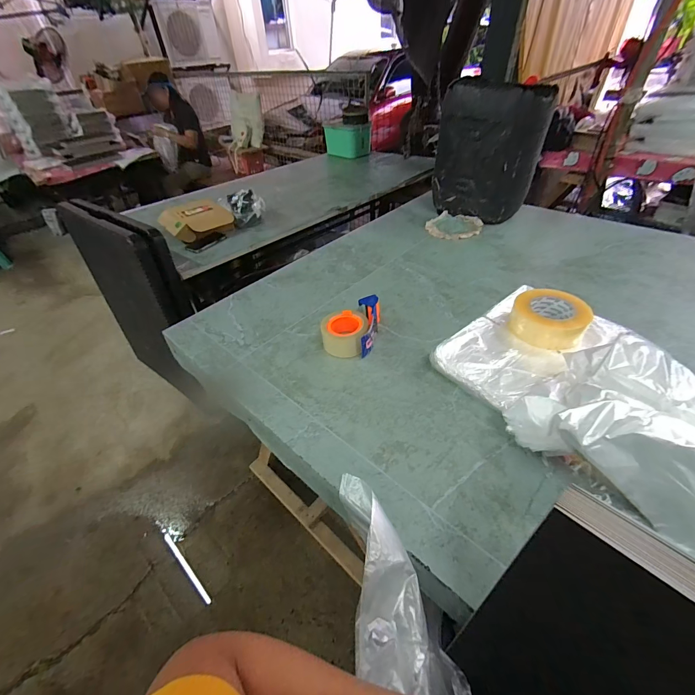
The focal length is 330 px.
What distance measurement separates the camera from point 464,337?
2.156 feet

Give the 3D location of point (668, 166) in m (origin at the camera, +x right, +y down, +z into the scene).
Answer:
(1.485, -0.838, 1.537)

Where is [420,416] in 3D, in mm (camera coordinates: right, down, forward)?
(126, 119, 575)

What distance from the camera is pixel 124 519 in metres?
1.324

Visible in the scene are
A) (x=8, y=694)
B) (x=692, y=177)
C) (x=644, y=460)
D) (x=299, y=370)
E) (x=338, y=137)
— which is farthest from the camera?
(x=338, y=137)

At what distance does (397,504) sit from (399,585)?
0.323ft

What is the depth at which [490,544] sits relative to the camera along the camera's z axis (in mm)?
426

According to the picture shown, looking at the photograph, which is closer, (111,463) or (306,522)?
(306,522)

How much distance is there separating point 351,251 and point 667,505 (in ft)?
2.971

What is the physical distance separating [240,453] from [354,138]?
228.3 cm

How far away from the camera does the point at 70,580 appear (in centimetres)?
120.2

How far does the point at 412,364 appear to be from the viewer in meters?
0.662

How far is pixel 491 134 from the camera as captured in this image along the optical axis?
95.6cm

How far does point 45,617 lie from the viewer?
3.757ft

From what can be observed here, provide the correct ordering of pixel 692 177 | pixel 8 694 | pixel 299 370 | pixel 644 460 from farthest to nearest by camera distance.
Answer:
pixel 692 177
pixel 8 694
pixel 299 370
pixel 644 460

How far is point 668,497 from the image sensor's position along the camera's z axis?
396mm

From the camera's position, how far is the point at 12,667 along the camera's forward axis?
1075mm

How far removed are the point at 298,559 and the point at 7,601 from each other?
3.448 ft

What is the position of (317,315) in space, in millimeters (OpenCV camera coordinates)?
(-73, -78, 818)

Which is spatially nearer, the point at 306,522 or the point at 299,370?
the point at 299,370

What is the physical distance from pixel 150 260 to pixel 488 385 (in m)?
1.172

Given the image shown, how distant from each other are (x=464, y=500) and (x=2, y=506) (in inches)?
79.42

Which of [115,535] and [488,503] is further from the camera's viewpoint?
[115,535]
